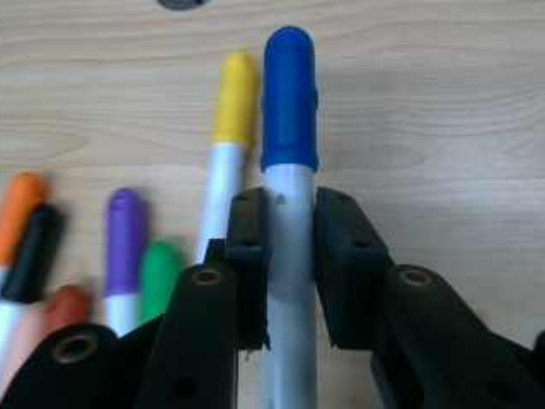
To grasp the blue cap @ x=288, y=94, the gripper must open about 17 millimetres.
From the lens, the blue cap @ x=288, y=94 is about 108 millimetres away.
